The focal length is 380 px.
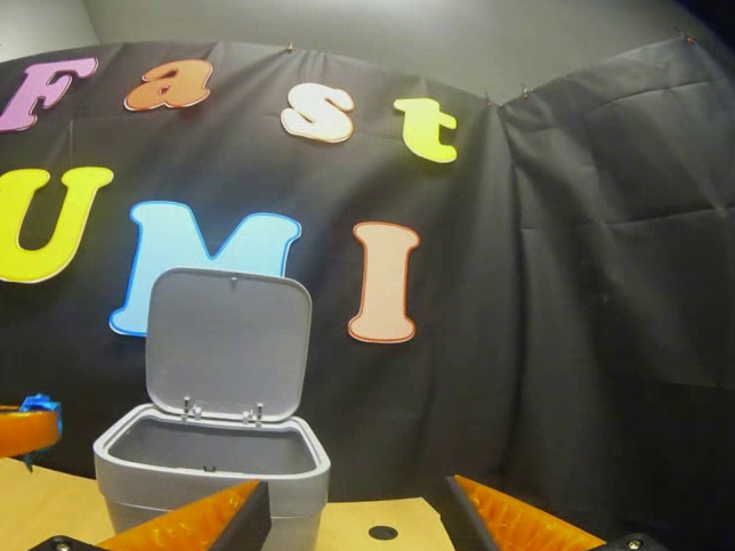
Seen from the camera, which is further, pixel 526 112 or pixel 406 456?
pixel 526 112

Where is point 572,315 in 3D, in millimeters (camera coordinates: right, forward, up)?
(494, 774, -92)

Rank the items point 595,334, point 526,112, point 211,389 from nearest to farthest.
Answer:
point 211,389, point 595,334, point 526,112

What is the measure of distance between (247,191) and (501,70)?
116.2 cm

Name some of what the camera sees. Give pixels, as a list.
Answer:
- blue paper (40, 404)

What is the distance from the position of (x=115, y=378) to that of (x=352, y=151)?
2.534 ft

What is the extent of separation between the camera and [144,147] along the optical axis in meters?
0.66

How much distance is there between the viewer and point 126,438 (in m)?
0.26

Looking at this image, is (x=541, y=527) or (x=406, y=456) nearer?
(x=541, y=527)

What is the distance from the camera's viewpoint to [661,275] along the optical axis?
1.985ft

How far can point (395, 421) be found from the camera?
743 millimetres

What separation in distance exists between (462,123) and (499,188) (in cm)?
27.9

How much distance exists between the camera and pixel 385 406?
29.27 inches

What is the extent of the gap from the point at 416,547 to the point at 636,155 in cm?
109.2

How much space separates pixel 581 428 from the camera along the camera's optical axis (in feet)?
2.18

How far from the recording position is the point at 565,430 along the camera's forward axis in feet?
2.27

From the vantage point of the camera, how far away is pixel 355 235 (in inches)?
31.51

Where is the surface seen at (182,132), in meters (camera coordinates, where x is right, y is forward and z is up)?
(-0.414, 0.698, 0.388)
